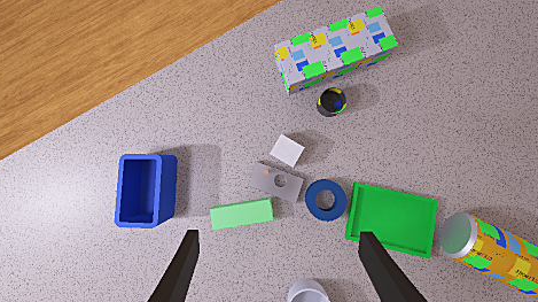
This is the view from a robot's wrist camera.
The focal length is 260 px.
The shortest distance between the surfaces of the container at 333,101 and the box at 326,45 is 1.8cm.
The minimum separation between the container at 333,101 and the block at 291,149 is 6.3cm.
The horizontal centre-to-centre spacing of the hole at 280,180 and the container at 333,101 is 14.6cm.
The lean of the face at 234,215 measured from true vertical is 90°.
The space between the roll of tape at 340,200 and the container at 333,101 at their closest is 10.1cm.
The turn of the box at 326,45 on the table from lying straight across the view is 19°.
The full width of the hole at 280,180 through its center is 2.0cm.
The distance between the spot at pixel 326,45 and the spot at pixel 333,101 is 9.3cm.
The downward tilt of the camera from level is 87°.
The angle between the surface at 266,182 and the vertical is 90°.
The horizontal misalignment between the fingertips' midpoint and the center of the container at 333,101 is 15.2cm.
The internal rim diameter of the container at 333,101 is 3.8cm.
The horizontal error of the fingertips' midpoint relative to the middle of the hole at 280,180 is 0.6cm.
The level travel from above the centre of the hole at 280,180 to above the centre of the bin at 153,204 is 20.6cm.
